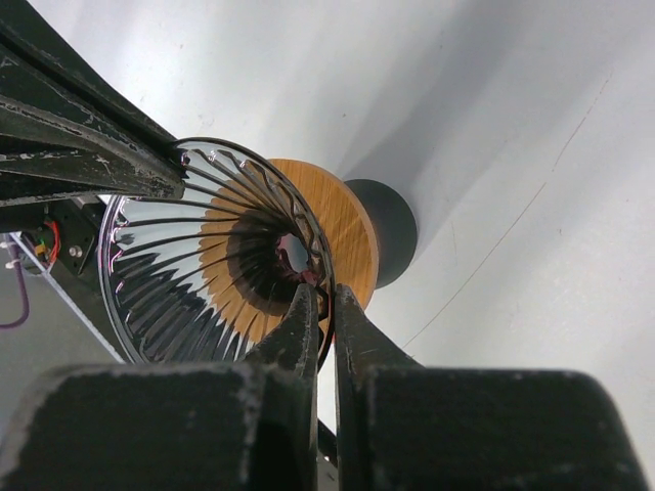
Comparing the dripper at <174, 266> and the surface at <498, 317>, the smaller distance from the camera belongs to the dripper at <174, 266>.
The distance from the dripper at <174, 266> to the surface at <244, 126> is 0.210 m.
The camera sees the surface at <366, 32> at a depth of 0.306 m.
